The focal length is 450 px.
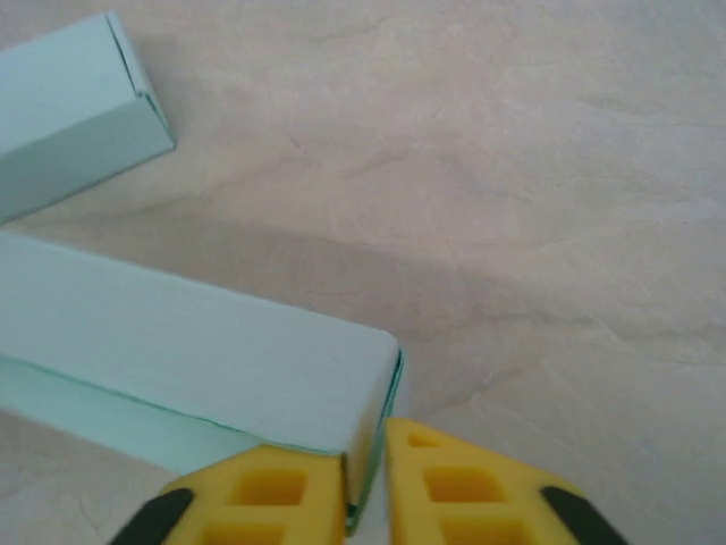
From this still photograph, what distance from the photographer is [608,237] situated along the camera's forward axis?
0.747 feet

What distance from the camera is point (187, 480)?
0.067 metres

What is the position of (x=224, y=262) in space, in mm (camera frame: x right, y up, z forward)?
(-73, 6, 244)

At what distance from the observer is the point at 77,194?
280 mm

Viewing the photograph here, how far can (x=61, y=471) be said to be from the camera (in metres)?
0.198

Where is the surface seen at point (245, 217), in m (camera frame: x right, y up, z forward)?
(-0.065, 0.033, 0.257)

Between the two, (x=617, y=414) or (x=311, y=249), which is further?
(x=311, y=249)

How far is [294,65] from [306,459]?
309 mm

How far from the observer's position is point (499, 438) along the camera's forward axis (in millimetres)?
187

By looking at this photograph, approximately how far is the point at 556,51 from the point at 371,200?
0.569 ft

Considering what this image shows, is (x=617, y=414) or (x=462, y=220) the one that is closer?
(x=617, y=414)

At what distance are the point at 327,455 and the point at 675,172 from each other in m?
0.261

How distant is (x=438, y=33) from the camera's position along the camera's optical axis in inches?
12.65

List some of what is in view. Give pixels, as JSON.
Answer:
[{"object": "paper box", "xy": [193, 341]}]

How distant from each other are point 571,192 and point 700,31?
6.67 inches

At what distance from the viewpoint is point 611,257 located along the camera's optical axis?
22.2 cm

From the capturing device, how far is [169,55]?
0.342 metres
